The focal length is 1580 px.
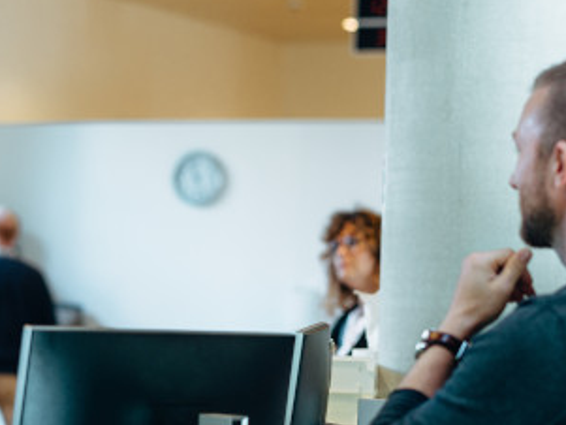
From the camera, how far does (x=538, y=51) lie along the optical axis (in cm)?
305

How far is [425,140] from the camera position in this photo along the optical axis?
3094 millimetres

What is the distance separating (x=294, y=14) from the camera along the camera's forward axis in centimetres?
1201

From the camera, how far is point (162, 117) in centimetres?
1177

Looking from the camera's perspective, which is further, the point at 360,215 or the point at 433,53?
the point at 360,215

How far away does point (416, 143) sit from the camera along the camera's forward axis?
3.11m

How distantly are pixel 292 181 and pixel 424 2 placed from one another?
5.94 metres

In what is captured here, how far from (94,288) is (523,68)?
21.6ft

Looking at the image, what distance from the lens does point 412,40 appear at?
3.13 metres

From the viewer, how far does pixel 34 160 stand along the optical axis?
30.9ft

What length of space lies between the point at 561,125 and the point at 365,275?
14.5 feet

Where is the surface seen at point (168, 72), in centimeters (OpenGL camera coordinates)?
(-86, 105, -1186)

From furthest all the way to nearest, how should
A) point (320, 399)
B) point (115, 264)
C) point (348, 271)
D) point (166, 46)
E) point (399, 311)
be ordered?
point (166, 46)
point (115, 264)
point (348, 271)
point (399, 311)
point (320, 399)

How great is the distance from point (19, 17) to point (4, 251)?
6.73 ft

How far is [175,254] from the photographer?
926 cm

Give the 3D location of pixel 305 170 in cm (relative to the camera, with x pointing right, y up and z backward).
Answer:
(12, 24, -903)

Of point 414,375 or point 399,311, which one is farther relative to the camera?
point 399,311

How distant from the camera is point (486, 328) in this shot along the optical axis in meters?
2.07

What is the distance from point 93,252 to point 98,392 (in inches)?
275

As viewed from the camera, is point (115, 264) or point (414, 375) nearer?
point (414, 375)

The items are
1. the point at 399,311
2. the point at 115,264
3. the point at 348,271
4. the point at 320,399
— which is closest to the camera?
the point at 320,399

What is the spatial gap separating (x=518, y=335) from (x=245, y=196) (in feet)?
24.2

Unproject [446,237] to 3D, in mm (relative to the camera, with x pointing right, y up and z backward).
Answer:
(310, -49, -3067)
